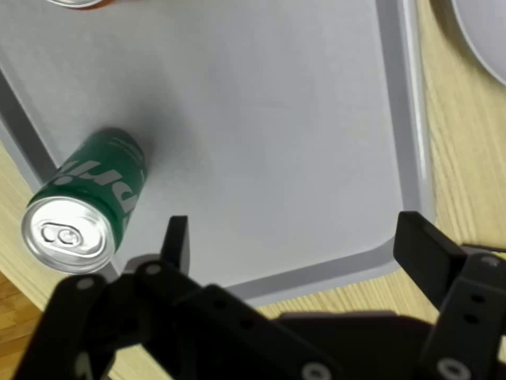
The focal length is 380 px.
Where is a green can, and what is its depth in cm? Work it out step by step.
Location: (81, 206)
Edges: (57, 172), (124, 233)
Span in pixels = sqrt((124 - 57)^2 + (233 - 172)^2) = 91 px
Actual span ≈ 5.3 cm
Distance from the camera = focal length * actual span / span in pixels = 380 * 5.3 / 91 = 22.1 cm
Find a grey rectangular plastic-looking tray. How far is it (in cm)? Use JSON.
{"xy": [262, 91], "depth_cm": 28.7}
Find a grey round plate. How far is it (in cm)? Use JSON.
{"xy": [505, 25], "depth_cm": 26.4}
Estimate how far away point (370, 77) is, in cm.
28.3
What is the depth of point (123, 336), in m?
0.100
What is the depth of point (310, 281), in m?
0.354
